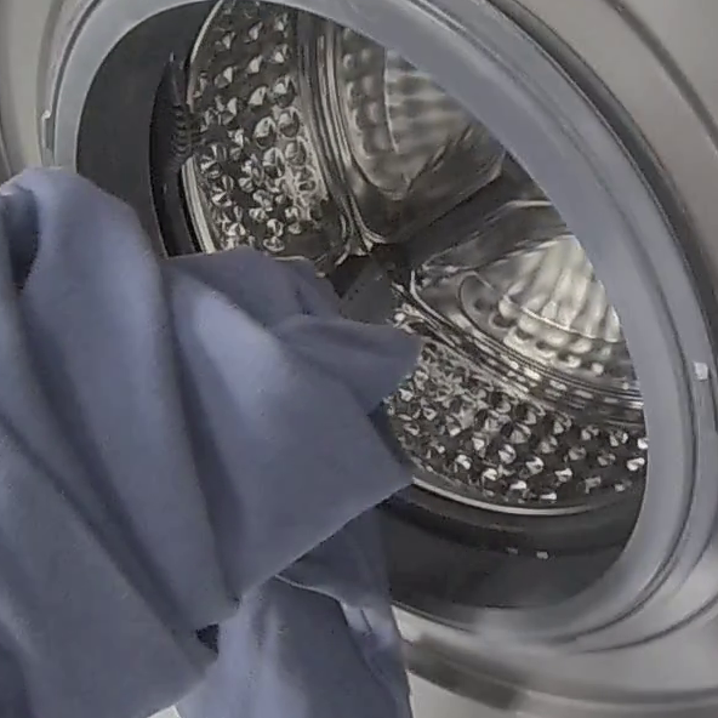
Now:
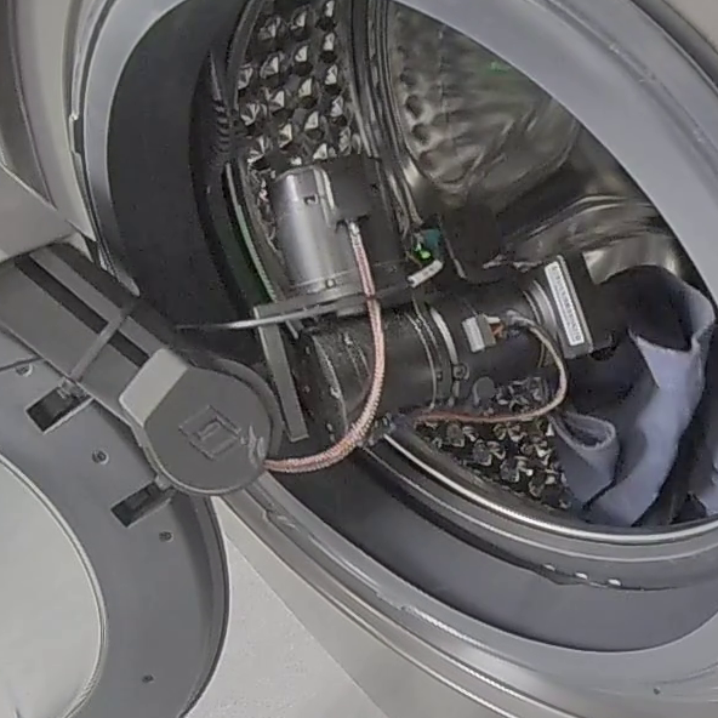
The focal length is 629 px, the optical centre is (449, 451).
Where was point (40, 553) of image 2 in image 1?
hidden
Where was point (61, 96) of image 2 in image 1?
[34, 97]
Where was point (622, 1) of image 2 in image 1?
[504, 20]
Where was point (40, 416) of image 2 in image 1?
hidden
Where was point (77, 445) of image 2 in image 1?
hidden
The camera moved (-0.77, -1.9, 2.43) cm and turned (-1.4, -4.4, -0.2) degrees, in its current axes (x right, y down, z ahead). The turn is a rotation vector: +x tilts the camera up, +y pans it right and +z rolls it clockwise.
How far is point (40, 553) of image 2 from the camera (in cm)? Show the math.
Same point in image 1: hidden, so can't triangulate
Depth ≈ 35.4 cm
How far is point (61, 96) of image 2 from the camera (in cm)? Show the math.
Same point in image 1: (34, 97)
Lens distortion: too large to triangulate
Depth ≈ 21.6 cm
